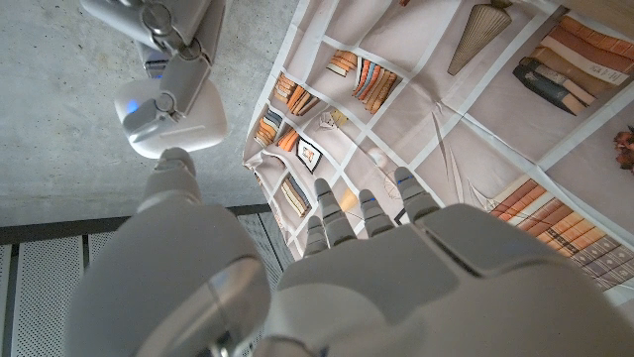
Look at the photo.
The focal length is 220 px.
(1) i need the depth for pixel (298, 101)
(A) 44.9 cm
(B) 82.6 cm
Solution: B
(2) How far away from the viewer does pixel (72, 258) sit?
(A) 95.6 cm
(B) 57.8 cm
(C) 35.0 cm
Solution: A
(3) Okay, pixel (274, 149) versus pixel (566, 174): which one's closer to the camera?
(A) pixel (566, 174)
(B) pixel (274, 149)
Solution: A
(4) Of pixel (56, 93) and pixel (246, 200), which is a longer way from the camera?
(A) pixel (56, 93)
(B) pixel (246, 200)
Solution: B
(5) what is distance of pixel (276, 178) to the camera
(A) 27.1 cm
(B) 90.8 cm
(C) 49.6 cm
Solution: B
